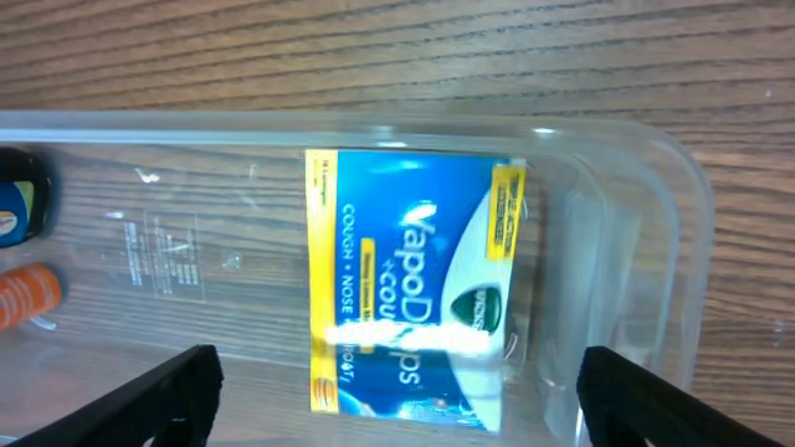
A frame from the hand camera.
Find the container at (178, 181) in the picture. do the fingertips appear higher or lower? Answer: lower
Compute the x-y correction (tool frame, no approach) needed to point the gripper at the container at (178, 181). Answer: left by 10.8 centimetres, then up by 0.6 centimetres
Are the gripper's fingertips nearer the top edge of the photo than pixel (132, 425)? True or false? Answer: true
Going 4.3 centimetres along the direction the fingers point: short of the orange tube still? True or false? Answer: true
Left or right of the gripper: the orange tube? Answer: left
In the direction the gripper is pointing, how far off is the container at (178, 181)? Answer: approximately 11.8 centimetres
